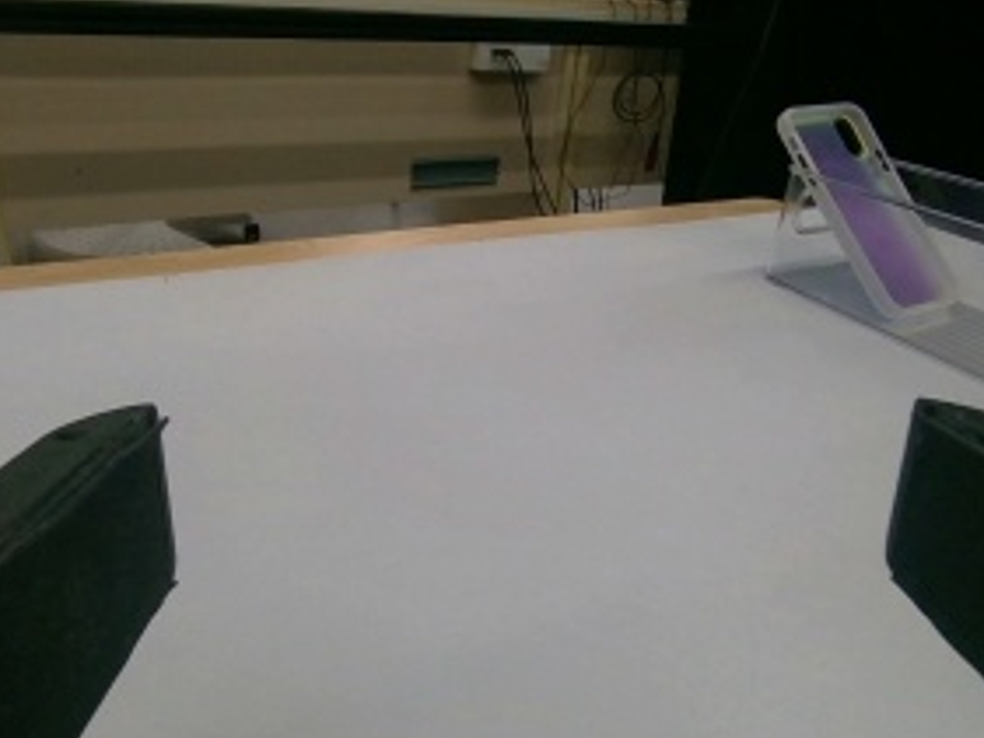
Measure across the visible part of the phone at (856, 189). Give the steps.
Real span ≈ 14.9 cm
Endpoints: (811, 107), (925, 313)
Span in the image = sqrt((925 - 811)^2 + (313 - 107)^2) = 235 px
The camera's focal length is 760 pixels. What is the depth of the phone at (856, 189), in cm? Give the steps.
Depth = focal length * real span / span in the image = 760 * 14.9 / 235 = 48.2 cm
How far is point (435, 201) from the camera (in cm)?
165.3
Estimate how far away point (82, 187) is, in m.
1.33
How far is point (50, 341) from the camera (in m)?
0.36
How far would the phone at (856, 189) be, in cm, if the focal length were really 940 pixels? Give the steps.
Depth = focal length * real span / span in the image = 940 * 14.9 / 235 = 59.6 cm
